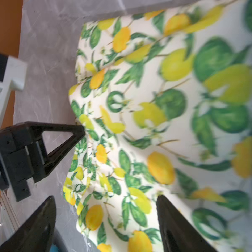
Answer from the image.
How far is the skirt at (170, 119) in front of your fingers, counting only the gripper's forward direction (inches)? Close to 1.2 in.
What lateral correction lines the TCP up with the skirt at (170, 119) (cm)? Looks like 4.9 cm right.
